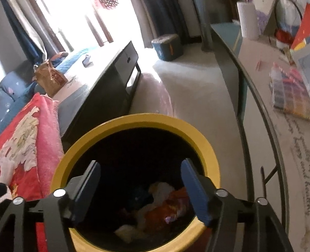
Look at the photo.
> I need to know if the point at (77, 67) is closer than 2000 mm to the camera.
Yes.
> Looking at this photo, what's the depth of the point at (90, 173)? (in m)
~0.090 m.
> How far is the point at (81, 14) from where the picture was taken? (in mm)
~1683 mm.
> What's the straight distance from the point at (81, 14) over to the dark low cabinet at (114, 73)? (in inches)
~69.8 in.
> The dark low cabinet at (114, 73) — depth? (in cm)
~96.4 cm.
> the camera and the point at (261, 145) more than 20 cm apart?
Yes.
